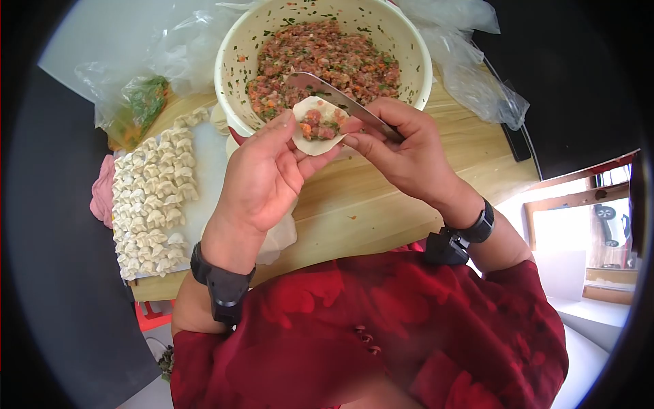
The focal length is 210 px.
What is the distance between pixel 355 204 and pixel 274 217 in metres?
0.175

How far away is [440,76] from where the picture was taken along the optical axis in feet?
1.151

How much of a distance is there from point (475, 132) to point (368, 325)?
0.416m

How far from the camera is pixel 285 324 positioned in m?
0.189

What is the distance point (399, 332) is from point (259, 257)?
24.6 centimetres

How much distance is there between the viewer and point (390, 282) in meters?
0.215

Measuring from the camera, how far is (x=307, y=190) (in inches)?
13.38

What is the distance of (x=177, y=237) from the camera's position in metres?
0.302

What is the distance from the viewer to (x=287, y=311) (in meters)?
0.206

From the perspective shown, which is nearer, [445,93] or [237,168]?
[237,168]

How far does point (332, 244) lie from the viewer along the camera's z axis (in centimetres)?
33.7

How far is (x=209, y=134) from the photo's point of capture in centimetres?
34.9

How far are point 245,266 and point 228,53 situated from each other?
0.300 m

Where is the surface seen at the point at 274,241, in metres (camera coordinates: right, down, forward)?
(-0.081, 0.058, 0.321)

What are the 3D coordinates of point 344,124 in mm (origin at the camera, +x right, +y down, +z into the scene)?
(18, -77, 192)

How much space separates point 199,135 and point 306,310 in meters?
0.371

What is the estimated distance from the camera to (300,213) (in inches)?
13.41

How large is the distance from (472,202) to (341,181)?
0.684 ft

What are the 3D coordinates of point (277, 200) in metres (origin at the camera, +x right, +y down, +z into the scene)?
(-0.046, -0.004, 0.198)
